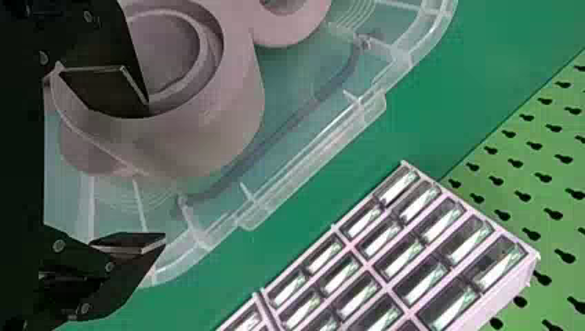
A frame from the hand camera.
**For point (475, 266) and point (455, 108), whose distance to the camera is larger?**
Point (455, 108)

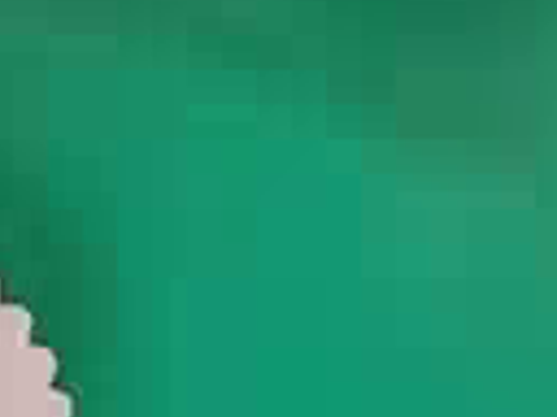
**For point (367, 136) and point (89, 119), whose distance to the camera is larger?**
Point (367, 136)

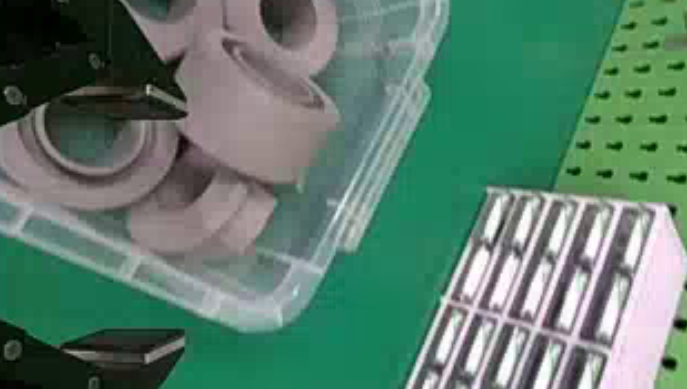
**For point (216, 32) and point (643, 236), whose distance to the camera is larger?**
Point (643, 236)

